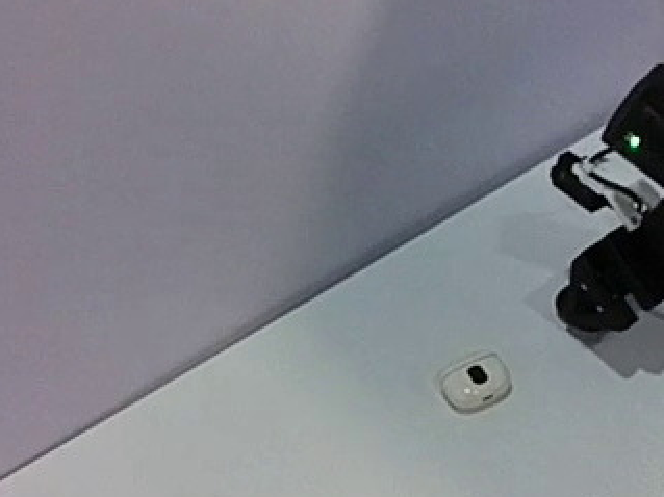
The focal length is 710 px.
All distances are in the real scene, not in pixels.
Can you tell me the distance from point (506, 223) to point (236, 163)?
0.293 m

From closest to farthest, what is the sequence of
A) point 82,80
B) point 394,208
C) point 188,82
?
point 82,80 → point 188,82 → point 394,208

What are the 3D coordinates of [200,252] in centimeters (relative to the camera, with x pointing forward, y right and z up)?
(61.0, -11.4, -0.4)

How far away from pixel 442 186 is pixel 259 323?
23.8 centimetres

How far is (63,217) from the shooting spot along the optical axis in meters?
0.526

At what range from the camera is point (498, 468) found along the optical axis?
497 mm

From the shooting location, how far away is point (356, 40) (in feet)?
1.967

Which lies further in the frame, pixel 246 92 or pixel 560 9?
pixel 560 9

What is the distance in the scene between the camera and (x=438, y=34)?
2.116 ft

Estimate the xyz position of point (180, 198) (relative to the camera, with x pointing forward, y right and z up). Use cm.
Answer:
(57.6, -12.5, 4.1)

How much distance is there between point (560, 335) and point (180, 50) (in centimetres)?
39.0

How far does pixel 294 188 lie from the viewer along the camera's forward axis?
0.636 metres

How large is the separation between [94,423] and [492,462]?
0.361 m

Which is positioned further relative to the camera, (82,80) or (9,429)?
(9,429)

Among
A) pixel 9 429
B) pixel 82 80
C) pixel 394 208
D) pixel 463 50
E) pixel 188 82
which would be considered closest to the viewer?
pixel 82 80

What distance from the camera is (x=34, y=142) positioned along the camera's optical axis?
1.600ft

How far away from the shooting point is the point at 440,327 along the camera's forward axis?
0.626 metres

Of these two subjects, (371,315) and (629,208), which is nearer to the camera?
(629,208)

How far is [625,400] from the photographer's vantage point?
0.515 metres

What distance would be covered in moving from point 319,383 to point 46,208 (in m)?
0.269

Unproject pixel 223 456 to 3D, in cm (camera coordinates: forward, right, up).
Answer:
(56.3, -9.0, -17.0)

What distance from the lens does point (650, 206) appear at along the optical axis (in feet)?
1.566

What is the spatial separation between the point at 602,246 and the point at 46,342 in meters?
0.454
